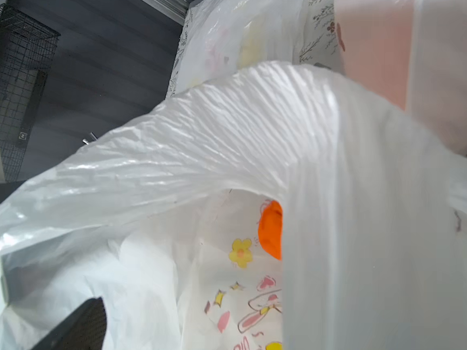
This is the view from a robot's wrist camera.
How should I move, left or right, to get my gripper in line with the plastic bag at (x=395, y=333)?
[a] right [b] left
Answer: a
